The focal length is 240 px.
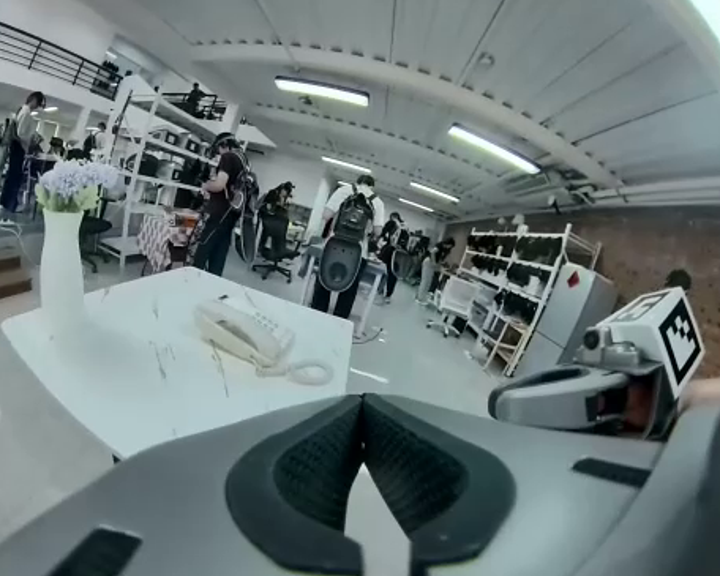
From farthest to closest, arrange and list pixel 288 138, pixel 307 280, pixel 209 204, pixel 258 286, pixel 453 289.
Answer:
pixel 288 138, pixel 453 289, pixel 258 286, pixel 307 280, pixel 209 204

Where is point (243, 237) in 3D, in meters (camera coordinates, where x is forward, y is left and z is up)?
(2.035, 1.065, 0.462)

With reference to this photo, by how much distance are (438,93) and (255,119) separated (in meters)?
3.946

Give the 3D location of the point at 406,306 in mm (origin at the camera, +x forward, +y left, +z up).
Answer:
(4352, -864, -353)

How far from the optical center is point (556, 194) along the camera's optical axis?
9.069 ft

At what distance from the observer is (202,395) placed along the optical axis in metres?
0.347

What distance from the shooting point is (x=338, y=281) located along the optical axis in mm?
1949

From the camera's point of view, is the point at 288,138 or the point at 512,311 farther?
the point at 288,138

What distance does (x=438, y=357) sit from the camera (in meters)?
2.645

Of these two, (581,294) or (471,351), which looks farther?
(471,351)

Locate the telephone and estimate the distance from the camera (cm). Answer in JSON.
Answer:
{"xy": [243, 333], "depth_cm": 48.0}

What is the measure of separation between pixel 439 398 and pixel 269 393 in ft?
6.002

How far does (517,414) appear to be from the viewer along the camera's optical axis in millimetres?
130

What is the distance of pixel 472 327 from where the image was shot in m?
3.736

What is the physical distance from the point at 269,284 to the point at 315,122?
10.216 feet

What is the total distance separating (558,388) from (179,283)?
92.9 cm

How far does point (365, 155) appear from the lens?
4.572 metres

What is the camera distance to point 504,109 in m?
1.955
